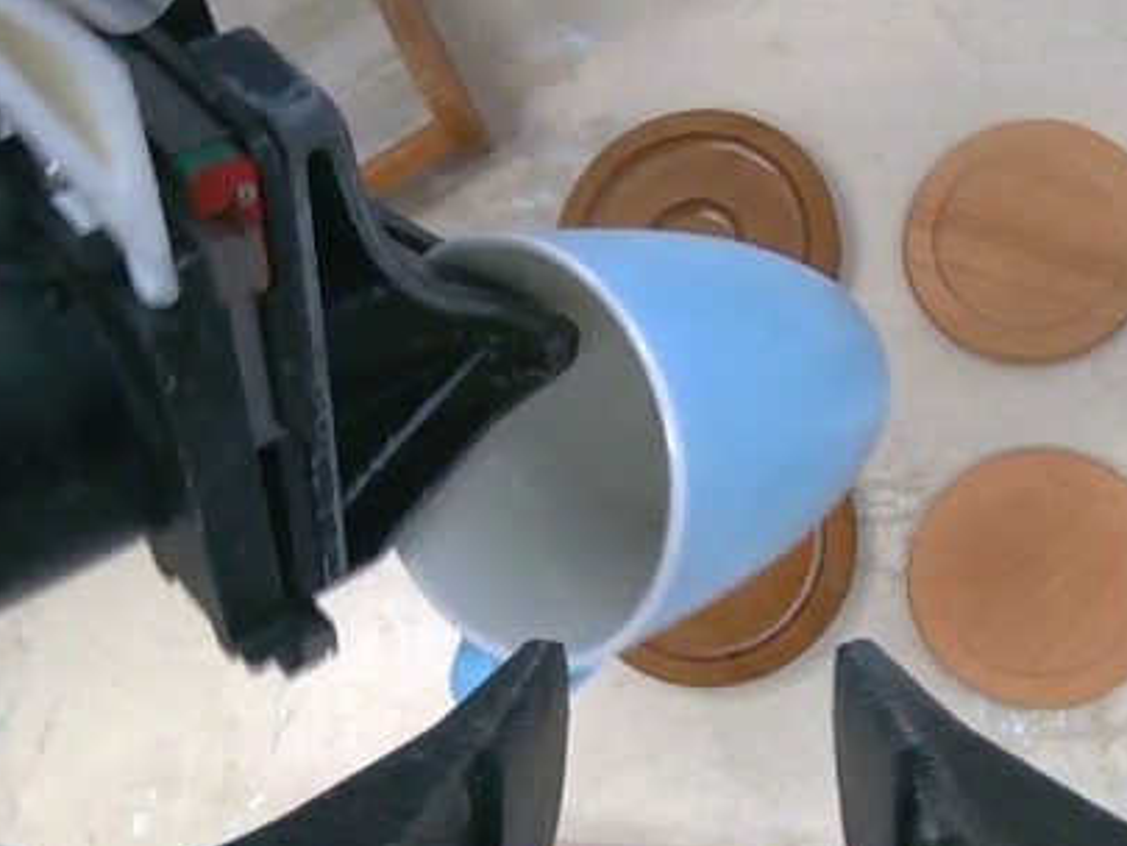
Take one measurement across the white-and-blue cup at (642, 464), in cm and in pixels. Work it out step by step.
Actual size ≈ 7.8 cm
Endpoints: (642, 232), (642, 641)
Size in pixels = 641 - 232 = 409 px
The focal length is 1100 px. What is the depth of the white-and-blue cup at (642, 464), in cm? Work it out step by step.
Distance from the camera = focal length · actual size / size in pixels = 1100 · 7.8 / 409 = 21.0 cm
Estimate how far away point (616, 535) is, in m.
0.25
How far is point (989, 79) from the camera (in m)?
0.41
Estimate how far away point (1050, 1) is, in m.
0.41
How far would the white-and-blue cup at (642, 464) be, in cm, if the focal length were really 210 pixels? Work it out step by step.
Distance from the camera = focal length · actual size / size in pixels = 210 · 7.8 / 409 = 4.0 cm
